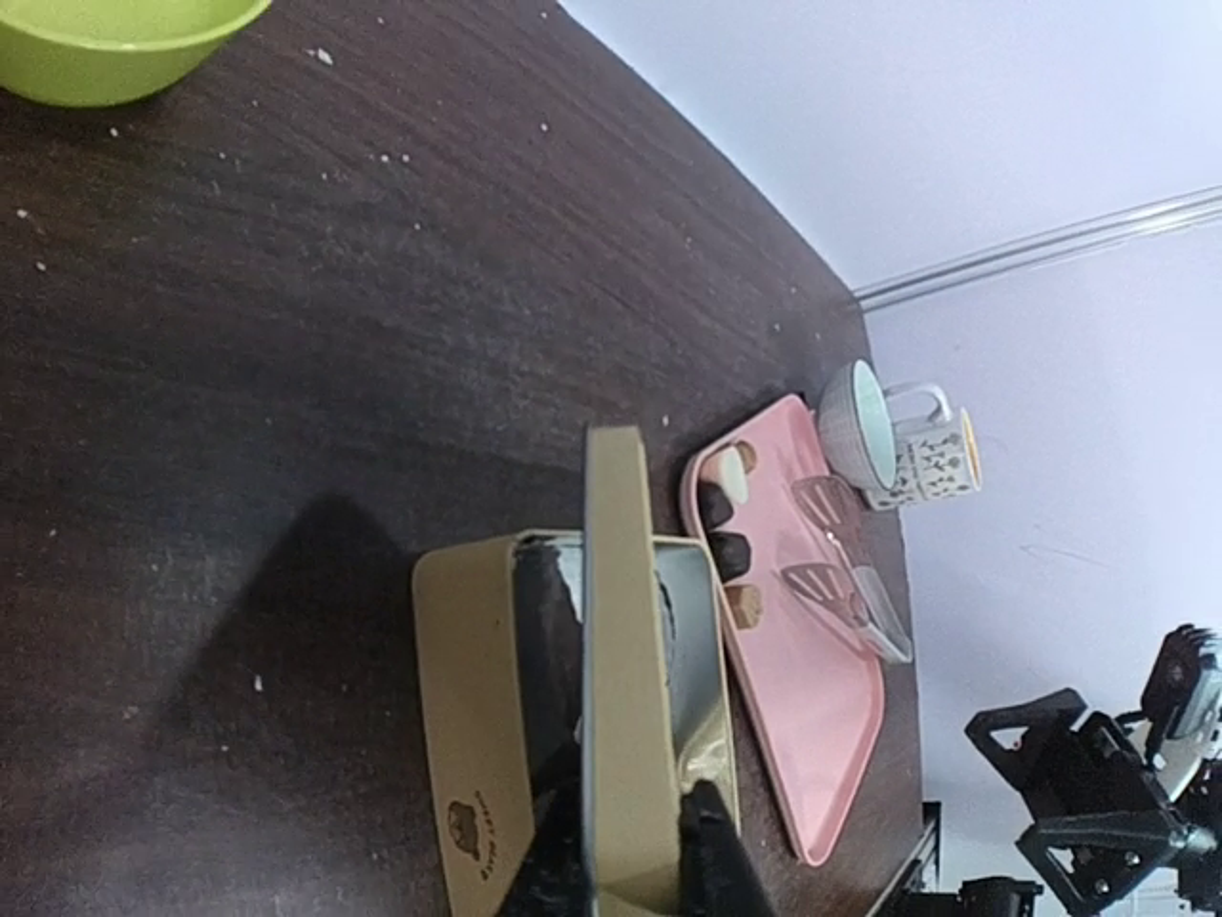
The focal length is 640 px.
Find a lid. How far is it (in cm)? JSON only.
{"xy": [631, 782], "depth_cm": 7.7}
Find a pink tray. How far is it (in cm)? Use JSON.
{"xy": [812, 682], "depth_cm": 44.3}
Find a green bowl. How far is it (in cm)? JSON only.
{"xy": [138, 62], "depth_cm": 10.7}
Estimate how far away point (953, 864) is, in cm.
68.3
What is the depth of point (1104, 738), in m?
0.271
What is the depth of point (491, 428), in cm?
25.1
